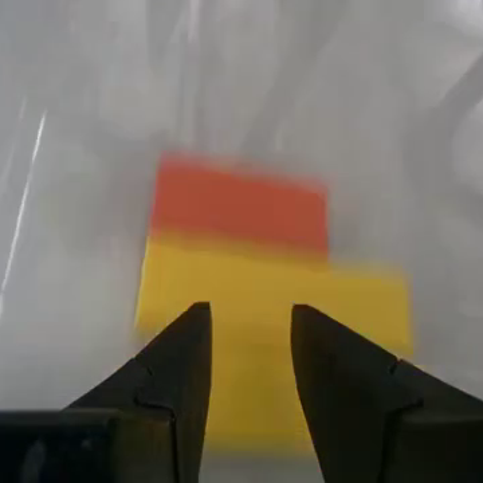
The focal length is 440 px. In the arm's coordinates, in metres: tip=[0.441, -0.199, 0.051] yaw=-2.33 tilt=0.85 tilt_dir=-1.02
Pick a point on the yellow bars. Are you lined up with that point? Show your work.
Yellow bars: pixel (263, 309)
Going straight down, the gripper lands at: (216, 351)
Gap right in the image ≈ 0.016 m
Gap up in the image ≈ 0.015 m
Image right, in the arm's axes = (cos(yaw), sin(yaw)) = (cos(-2.33), sin(-2.33)) = (-0.688, -0.725)
Image up, in the arm's axes = (-sin(yaw), cos(yaw)) = (0.725, -0.688)
Move = gap right · image right + gap up · image up = 0.016 · (-0.688, -0.725) + 0.015 · (0.725, -0.688) = (0.000, -0.022) m
New position = tip + move = (0.441, -0.199) + (0.000, -0.022) = (0.441, -0.221) m
Distance to move = √(0.000² + (-0.022)²) = 0.022 m
Lined up (within 0.02 m)? 0.022 ≥ 0.02, so no
